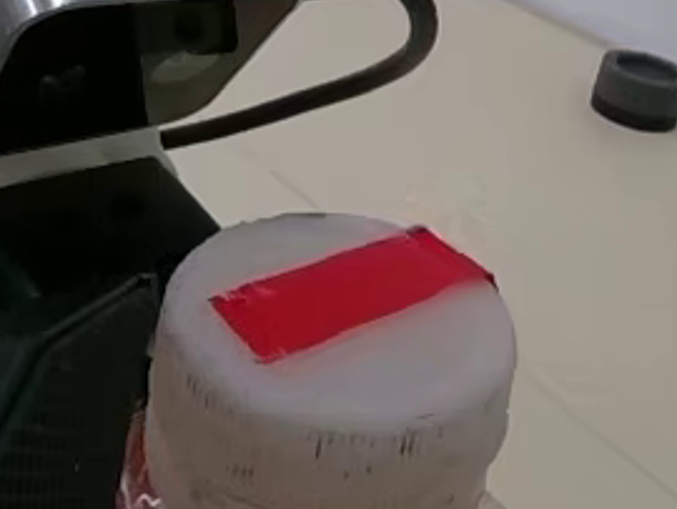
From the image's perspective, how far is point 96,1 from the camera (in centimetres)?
11.4

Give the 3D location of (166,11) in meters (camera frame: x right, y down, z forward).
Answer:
(-0.022, -0.030, 0.123)

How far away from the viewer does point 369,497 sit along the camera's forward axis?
0.327 ft

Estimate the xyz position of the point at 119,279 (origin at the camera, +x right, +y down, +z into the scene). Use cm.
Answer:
(-2.1, 0.2, 9.4)

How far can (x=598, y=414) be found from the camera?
412mm

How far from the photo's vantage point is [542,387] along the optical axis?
1.385ft

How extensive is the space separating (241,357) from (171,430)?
0.012 m

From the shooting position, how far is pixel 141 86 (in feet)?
0.480

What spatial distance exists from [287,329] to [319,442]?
14mm

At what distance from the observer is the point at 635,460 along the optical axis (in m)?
0.392

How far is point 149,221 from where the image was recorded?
16.7 centimetres

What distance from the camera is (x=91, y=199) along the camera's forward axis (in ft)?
0.547

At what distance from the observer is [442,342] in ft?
0.349

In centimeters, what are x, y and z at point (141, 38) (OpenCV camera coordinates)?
(-2.6, -2.8, 12.9)

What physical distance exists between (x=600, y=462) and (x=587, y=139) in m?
0.307
